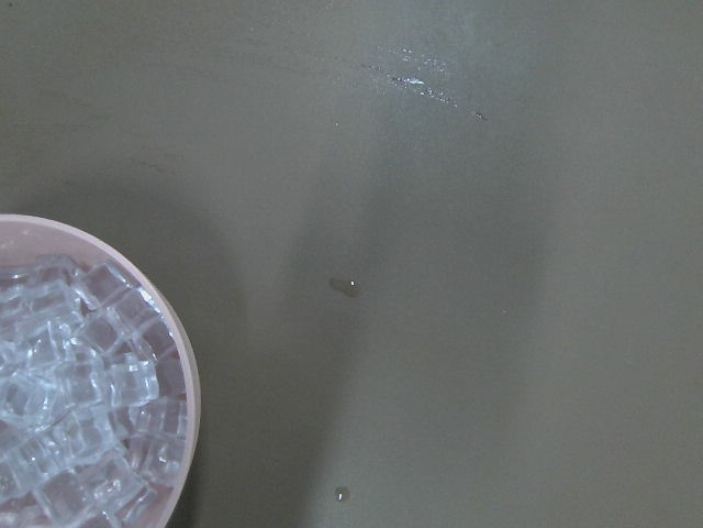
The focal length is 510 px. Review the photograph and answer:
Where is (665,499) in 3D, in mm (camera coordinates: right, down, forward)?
(204, 155, 330)

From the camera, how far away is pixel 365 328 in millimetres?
344

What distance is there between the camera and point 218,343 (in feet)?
1.124

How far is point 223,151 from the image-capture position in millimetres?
361

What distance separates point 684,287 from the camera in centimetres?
34.9

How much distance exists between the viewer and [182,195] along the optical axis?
35.6cm

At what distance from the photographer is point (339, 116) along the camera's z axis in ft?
1.197

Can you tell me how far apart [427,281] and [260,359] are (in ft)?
0.410

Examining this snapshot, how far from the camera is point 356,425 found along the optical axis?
0.336 metres

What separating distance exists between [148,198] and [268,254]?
9.3cm

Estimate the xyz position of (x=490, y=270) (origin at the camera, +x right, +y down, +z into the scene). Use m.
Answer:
(0.095, 0.005, 0.350)

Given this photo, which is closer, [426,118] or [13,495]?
[13,495]

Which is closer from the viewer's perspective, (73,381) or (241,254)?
(73,381)

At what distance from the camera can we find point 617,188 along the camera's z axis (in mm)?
358

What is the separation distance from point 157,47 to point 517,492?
0.398 m

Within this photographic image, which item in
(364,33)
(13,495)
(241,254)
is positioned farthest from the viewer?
(364,33)

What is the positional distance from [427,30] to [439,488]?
0.322 m

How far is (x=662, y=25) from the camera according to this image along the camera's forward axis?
376 millimetres

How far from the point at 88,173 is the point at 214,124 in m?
0.095

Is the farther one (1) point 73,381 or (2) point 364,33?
(2) point 364,33

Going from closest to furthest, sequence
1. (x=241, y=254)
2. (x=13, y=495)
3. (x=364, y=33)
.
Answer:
(x=13, y=495) < (x=241, y=254) < (x=364, y=33)

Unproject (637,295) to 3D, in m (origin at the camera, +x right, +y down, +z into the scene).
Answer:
(0.195, 0.023, 0.348)

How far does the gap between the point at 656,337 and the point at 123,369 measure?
34.0cm
